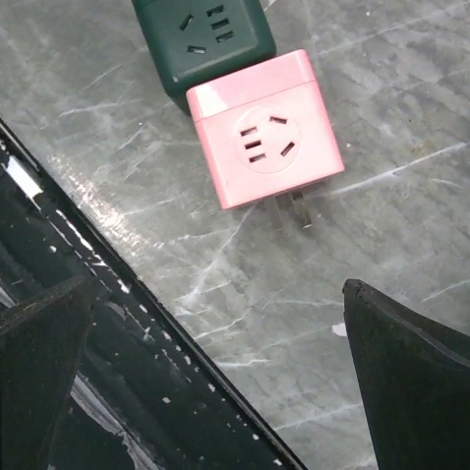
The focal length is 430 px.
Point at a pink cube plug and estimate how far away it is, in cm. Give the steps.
Position in the image: (260, 116)
Edge pixels: (209, 168), (331, 128)
Apparent size = √((331 − 209)² + (168 − 128)²) = 128 px
Real size ≈ 5.8 cm
Distance from the camera = focal length × real size ÷ apparent size = 430 × 5.8 ÷ 128 = 19.5 cm
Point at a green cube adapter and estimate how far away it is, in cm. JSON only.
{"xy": [207, 36], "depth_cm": 19.4}
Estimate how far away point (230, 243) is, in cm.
25.8
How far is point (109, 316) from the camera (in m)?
0.27
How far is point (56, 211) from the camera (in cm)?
26.6
